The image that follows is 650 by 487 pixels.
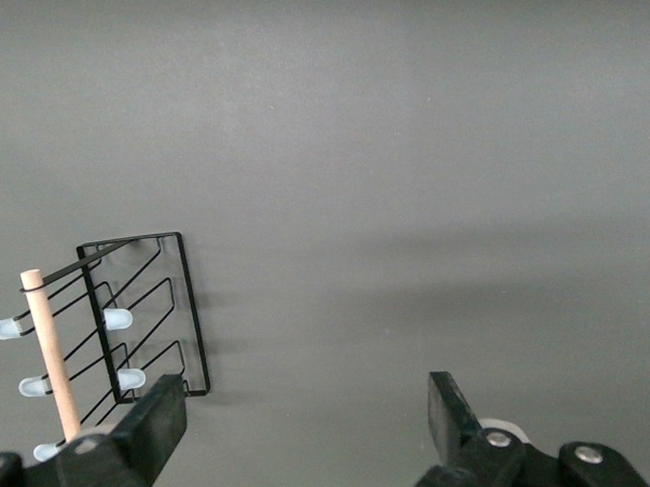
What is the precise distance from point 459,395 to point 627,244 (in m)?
0.503

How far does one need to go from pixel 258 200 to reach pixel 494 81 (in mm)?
308

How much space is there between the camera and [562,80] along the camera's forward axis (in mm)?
466

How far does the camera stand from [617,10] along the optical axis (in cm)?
44.8

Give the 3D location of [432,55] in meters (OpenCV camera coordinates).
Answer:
(0.122, -0.213, 0.467)

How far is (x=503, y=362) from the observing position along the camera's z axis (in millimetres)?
545

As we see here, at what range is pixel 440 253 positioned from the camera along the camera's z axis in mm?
517

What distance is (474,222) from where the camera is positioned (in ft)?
1.662

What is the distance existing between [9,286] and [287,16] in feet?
1.609

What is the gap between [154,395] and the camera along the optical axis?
13.4cm

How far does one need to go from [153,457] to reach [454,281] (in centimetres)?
45.1

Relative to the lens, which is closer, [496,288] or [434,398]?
[434,398]

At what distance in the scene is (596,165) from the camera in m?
0.485

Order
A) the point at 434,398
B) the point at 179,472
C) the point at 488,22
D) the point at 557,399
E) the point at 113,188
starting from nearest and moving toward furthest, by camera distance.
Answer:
the point at 434,398 → the point at 488,22 → the point at 113,188 → the point at 557,399 → the point at 179,472

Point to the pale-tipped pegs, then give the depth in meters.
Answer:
[118, 321], 0.398 meters

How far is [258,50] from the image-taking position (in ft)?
1.556

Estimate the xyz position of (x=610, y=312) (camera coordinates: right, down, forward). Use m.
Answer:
(0.367, 0.089, 0.524)

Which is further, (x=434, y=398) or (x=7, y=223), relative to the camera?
(x=7, y=223)
